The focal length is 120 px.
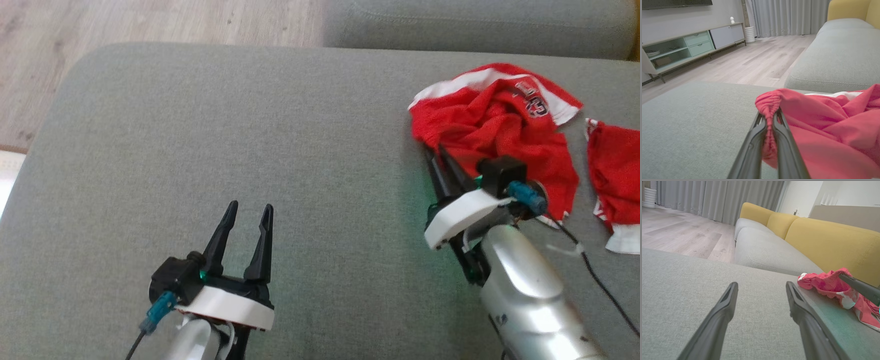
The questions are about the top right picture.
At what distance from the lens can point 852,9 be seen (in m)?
1.91

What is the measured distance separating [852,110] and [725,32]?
8.616 ft

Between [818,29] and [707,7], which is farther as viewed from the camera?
[818,29]

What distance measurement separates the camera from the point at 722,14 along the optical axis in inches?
107.46

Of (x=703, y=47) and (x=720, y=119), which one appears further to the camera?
(x=703, y=47)

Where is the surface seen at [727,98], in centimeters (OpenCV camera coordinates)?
(-9.0, 2.5, 33.8)

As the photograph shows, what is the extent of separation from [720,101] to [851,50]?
60.2 centimetres

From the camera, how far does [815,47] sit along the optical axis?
715 mm

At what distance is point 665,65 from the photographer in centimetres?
177.1

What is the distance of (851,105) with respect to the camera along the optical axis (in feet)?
0.53

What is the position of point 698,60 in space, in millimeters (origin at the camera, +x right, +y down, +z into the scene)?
(-1195, -539, 2445)

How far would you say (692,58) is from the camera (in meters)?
1.95

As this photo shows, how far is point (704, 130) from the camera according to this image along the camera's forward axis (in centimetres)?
23.8

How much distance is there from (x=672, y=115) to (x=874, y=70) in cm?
61.9

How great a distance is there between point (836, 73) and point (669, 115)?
20.72 inches

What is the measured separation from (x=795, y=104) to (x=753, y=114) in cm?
14.5

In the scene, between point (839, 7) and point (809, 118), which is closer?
point (809, 118)

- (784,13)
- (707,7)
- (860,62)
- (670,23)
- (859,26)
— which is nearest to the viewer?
(860,62)

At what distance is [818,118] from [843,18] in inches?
103.66

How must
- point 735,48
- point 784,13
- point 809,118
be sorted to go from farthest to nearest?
point 784,13, point 735,48, point 809,118

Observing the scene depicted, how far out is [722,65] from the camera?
1.94m

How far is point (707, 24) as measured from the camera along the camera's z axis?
97.13 inches

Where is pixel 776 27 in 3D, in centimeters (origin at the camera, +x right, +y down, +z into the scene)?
(42.9, -172.3, 350.1)
